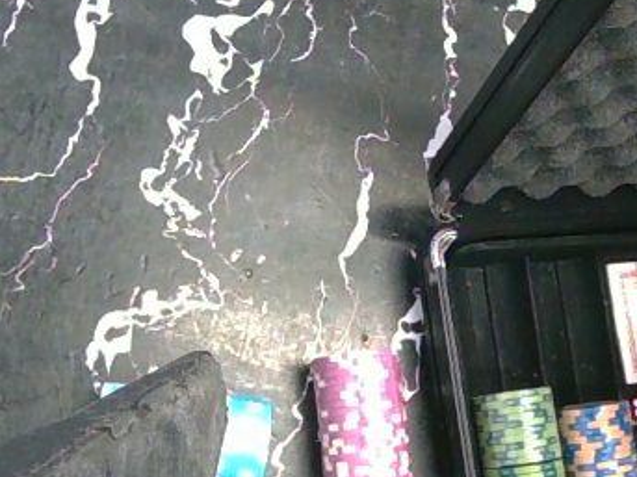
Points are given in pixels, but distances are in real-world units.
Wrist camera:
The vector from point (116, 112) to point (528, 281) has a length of 212 mm.
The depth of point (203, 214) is 393 mm.
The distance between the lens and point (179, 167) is 395 mm.
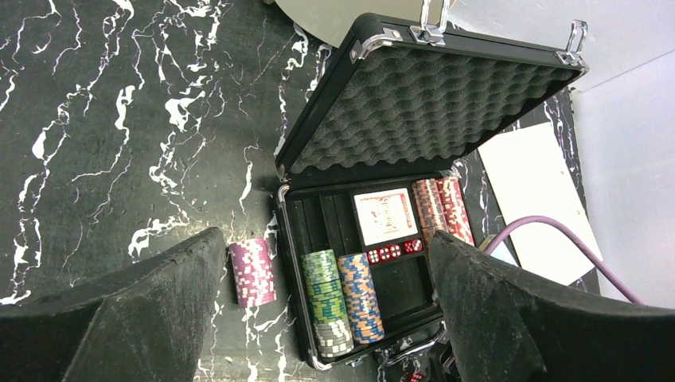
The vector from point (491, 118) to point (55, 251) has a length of 499 mm.
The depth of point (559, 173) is 705 mm.
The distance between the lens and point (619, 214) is 748 mm.
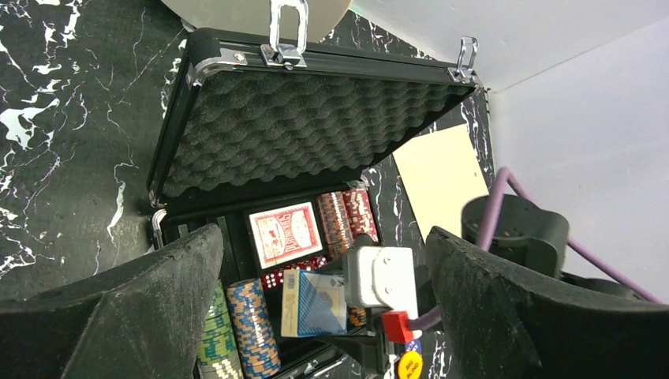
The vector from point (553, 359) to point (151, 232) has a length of 373 mm.
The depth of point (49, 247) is 307 mm.
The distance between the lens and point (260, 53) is 196 mm.
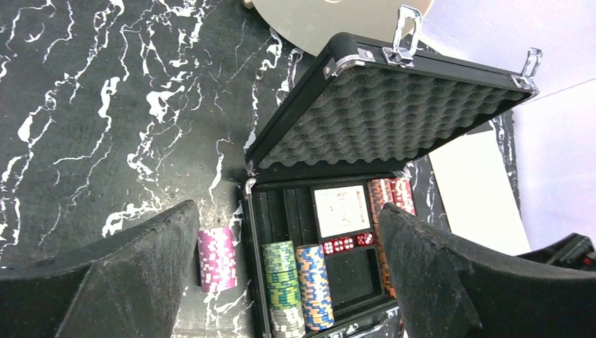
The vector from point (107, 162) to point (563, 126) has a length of 994 mm.
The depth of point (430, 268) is 93 mm.
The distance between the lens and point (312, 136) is 337 mm.
